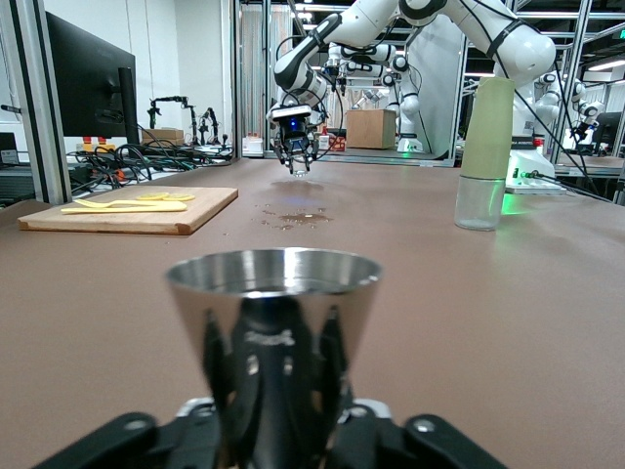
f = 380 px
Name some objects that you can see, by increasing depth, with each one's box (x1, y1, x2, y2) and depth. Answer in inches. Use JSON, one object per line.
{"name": "yellow utensil", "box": [61, 201, 187, 214], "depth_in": 23.6}
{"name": "wooden cutting board", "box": [18, 185, 238, 234], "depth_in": 26.3}
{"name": "black computer monitor", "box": [46, 13, 140, 144], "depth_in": 48.0}
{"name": "cardboard box", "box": [347, 109, 396, 149], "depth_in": 135.7}

